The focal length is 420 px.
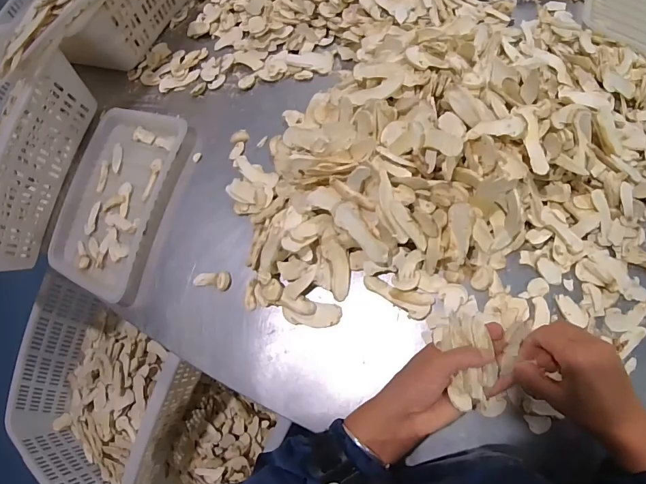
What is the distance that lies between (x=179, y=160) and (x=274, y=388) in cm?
33.8

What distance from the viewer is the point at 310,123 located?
518 mm

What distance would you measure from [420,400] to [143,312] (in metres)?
0.39

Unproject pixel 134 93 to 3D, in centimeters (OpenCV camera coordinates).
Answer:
(-35.5, -25.6, 66.1)

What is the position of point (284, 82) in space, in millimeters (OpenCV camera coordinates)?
(-68, -227, 577)

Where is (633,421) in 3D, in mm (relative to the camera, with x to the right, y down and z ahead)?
(248, 153, 251)

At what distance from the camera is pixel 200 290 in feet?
1.70

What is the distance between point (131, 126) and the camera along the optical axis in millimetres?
623

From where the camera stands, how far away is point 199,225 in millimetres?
546

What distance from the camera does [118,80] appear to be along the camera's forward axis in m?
0.68

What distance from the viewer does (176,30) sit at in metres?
0.68

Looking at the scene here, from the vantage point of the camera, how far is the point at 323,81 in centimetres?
56.6

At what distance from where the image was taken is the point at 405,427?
13.46 inches

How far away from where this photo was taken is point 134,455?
1.984 feet
